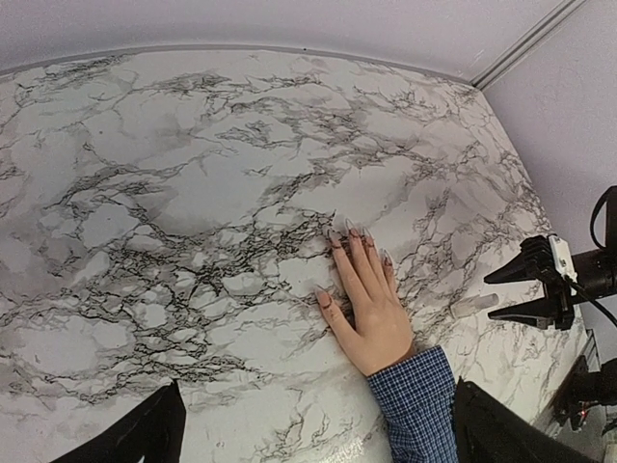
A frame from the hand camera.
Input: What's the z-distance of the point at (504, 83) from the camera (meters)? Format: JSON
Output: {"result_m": 0.699}
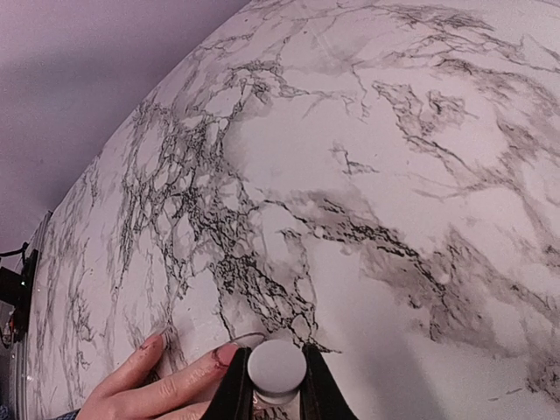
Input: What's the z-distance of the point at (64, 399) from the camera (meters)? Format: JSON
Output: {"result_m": 0.209}
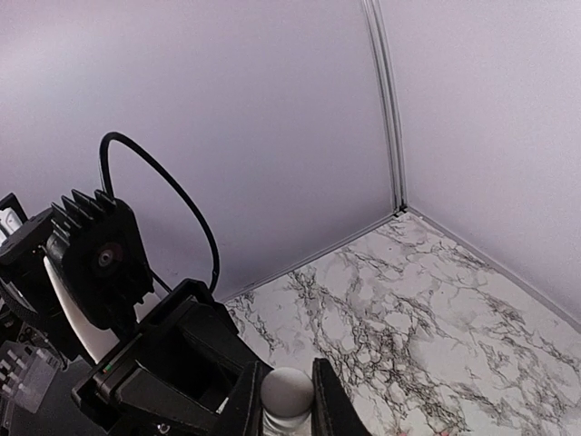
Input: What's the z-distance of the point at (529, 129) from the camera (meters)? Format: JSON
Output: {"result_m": 0.398}
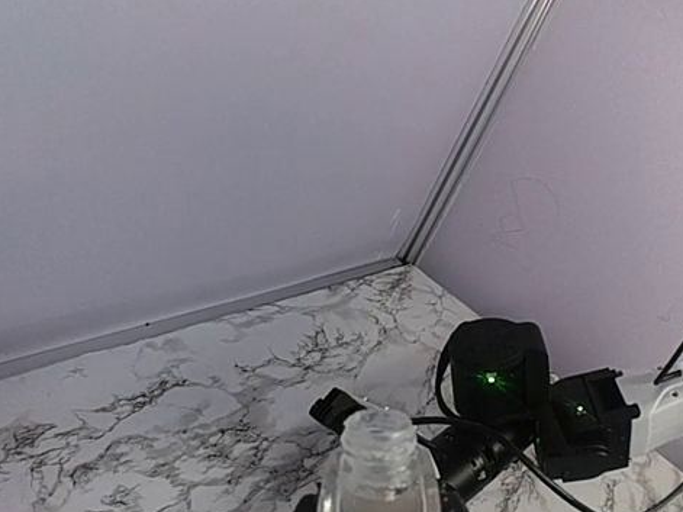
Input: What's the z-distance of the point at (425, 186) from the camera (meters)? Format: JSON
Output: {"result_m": 0.849}
